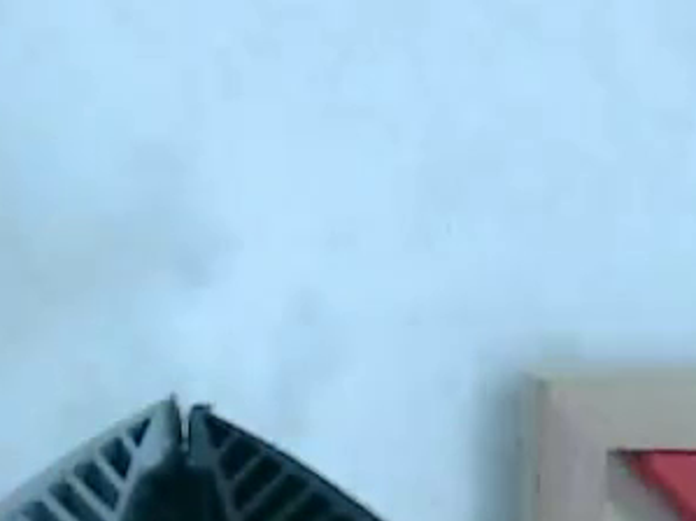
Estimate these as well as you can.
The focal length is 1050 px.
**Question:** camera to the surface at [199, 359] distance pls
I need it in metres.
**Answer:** The camera is 0.160 m from the surface at [199, 359].

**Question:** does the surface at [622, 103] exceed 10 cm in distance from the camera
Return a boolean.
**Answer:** True

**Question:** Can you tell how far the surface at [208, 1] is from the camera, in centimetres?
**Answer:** Close to 16.0 cm.

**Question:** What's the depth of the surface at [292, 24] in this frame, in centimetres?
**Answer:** Estimated at 16.1 cm.

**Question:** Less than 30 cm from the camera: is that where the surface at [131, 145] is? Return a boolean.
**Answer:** True

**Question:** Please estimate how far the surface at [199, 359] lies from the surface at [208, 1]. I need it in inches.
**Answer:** About 2.2 in apart.

